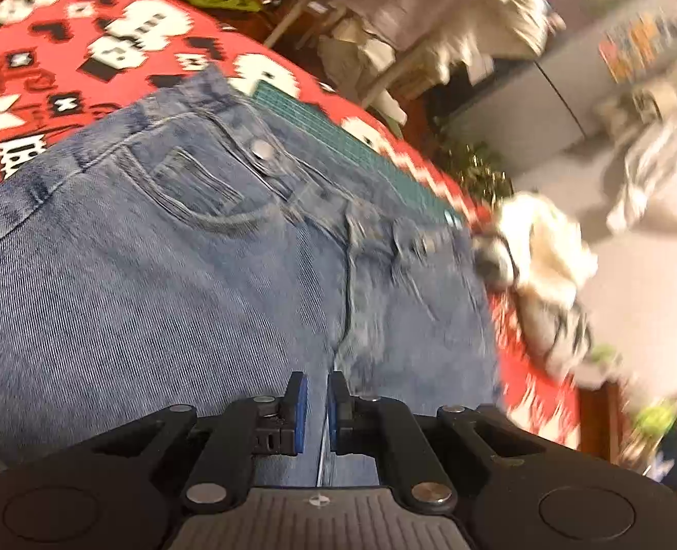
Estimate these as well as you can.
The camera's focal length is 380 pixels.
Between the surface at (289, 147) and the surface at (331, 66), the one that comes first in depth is the surface at (289, 147).
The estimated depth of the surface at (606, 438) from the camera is 76.5 cm.
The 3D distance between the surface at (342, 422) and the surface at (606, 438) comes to 105.5 cm.
